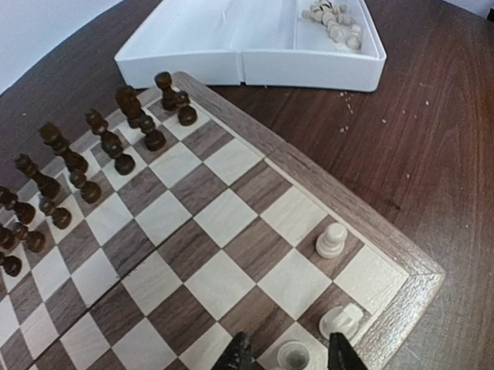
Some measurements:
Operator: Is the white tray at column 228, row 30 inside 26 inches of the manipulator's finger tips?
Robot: yes
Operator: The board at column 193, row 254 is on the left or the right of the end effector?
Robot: left
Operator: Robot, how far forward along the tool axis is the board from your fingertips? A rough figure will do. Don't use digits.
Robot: three inches
